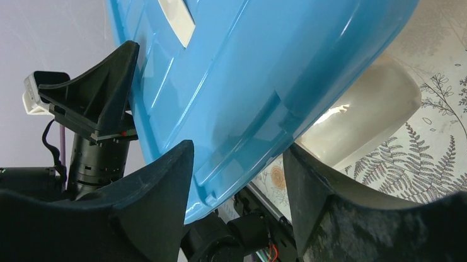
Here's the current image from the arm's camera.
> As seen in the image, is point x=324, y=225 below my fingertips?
yes
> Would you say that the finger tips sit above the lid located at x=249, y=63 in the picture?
no
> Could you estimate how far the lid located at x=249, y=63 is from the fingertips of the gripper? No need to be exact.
5 cm
